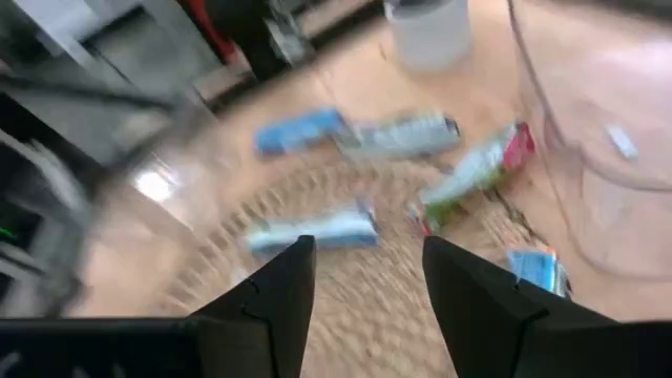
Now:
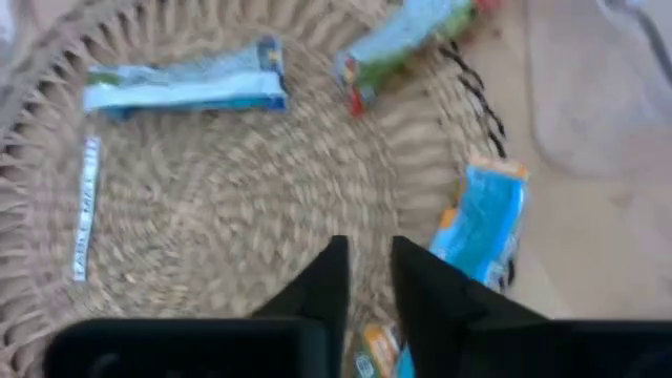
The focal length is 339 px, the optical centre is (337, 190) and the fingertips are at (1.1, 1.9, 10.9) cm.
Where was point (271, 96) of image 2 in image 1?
[366, 233]
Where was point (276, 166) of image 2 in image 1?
[370, 285]
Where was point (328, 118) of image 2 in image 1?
[408, 249]
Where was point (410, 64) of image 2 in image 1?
[465, 206]
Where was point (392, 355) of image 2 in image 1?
out of view
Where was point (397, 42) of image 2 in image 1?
[451, 190]
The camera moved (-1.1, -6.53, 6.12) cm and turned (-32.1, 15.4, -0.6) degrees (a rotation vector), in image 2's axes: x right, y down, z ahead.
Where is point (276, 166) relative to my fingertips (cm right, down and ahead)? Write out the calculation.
In image 1: (370, 285)
Lens distortion: small
Corrected for the turn = (370, 285) rotated by (32.1, -15.4, 0.6) degrees = (276, 89)
Shift in y = 89 - 166 = -77 px
Pixels from centre = 89 - 190 = -101 px
Depth = (focal length · move down - pixels from centre · move ahead) / shift = (339 · (-6.53) - (-101) · 6.12) / (-77) = (-2213.67 - (-618.12)) / (-77) = -1595.55 / (-77) = 20.7 cm
Right of the camera = (x - centre x) · depth / focal length = (276 - 337) · 20.7 / 339 = -3.7 cm
Down from the camera = (y - centre y) · depth / focal length = (166 - 190) · 20.7 / 339 = -1.5 cm
From the fingertips = (right, down, depth) - fingertips = (-3.7, -1.5, 20.7) - (1.1, 1.9, 10.9) = (-4.8, -3.4, 9.8) cm
Between the fingers? no
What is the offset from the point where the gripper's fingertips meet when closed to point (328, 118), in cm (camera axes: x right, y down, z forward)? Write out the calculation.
In image 1: (408, 249)
Lens distortion: small
Corrected for the turn = (408, 249) rotated by (32.1, -15.4, 0.6) degrees = (315, 51)
Shift in y = 51 - 118 = -67 px
Pixels from centre = 51 - 190 = -139 px
Depth = (focal length · move down - pixels from centre · move ahead) / shift = (339 · (-6.53) - (-139) · 6.12) / (-67) = (-2213.67 - (-850.68)) / (-67) = -1362.99 / (-67) = 20.3 cm
Right of the camera = (x - centre x) · depth / focal length = (328 - 337) · 20.3 / 339 = -0.5 cm
Down from the camera = (y - centre y) · depth / focal length = (118 - 190) · 20.3 / 339 = -4.3 cm
From the fingertips = (right, down, depth) - fingertips = (-0.5, -4.3, 20.3) - (1.1, 1.9, 10.9) = (-1.6, -6.2, 9.4) cm
Between the fingers? no
